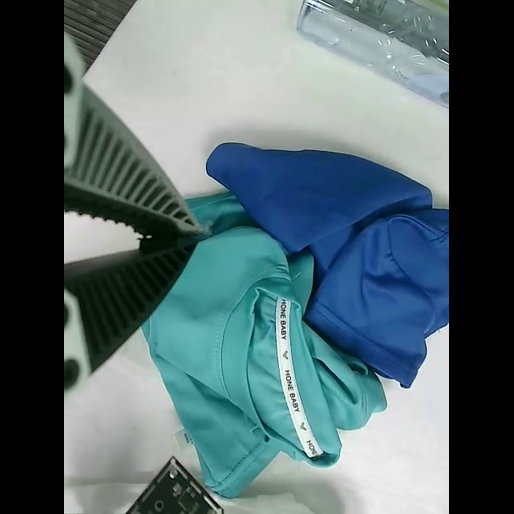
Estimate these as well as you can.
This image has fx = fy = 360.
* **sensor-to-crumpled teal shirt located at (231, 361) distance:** 249 millimetres.
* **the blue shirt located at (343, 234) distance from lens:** 278 millimetres.
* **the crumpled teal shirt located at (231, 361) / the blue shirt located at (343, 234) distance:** 126 millimetres.
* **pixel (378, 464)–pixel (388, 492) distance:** 22 millimetres.
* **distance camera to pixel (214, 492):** 269 millimetres.
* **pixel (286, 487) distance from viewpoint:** 280 millimetres.
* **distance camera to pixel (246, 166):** 286 millimetres.
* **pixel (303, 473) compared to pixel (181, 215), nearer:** Pixel (181, 215).
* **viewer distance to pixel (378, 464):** 290 millimetres.
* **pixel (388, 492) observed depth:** 286 millimetres.
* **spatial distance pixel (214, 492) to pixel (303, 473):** 69 millimetres.
